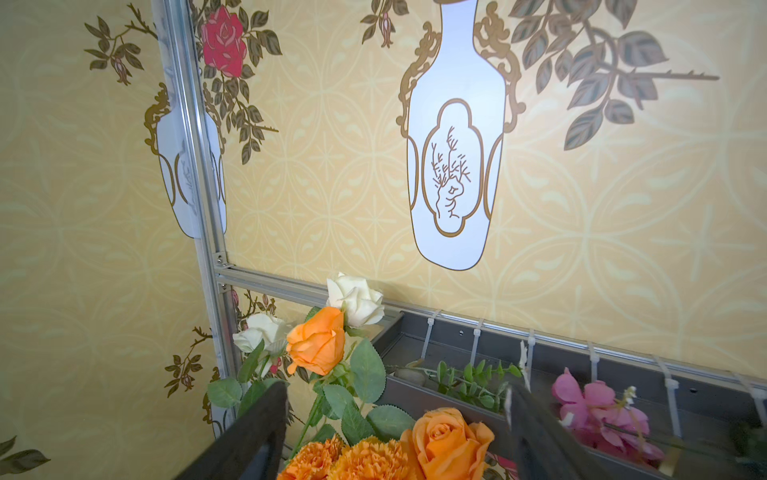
Check: the cream rose at (352, 297) lies to the left of the end effector?
a. Yes
b. No
=> a. Yes
Teleop check — nudging the hand 3 inches forward, would it still be short of the cream rose at (352, 297)?
a. No
b. Yes
=> b. Yes
